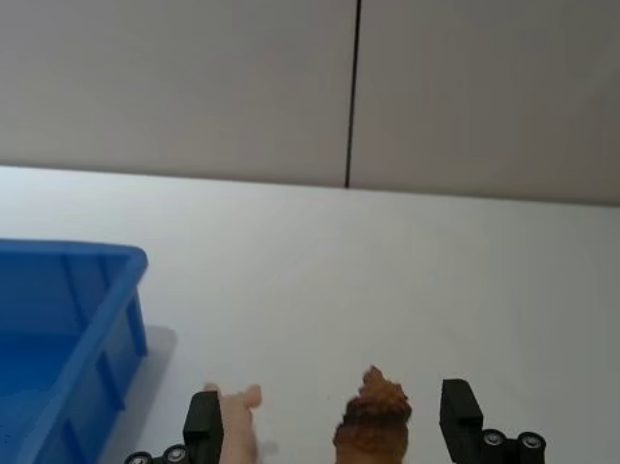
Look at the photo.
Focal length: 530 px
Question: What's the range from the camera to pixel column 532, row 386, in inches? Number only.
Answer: 13.1

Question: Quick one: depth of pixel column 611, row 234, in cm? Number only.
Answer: 49.4

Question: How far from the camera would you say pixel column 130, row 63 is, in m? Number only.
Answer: 0.525

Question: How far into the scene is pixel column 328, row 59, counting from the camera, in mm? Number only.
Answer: 503

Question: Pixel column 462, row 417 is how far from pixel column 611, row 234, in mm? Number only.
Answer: 418

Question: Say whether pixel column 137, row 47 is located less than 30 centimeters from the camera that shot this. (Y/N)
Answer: N

